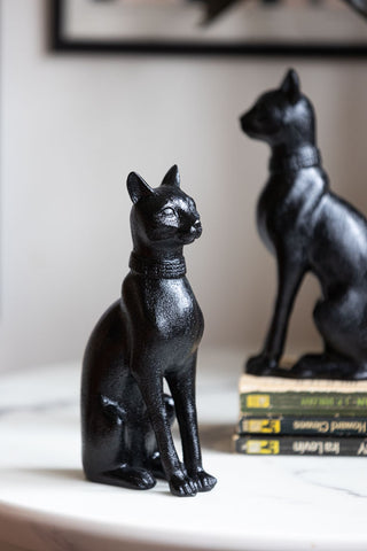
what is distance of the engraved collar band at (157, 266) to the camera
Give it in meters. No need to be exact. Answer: approx. 0.80 metres
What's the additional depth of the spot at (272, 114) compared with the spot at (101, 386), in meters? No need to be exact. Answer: approx. 0.17 metres
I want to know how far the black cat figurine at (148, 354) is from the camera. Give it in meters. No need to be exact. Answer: approx. 0.79 metres
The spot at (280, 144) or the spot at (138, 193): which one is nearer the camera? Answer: the spot at (138, 193)
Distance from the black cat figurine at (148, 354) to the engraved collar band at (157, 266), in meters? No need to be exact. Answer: approx. 0.05 metres
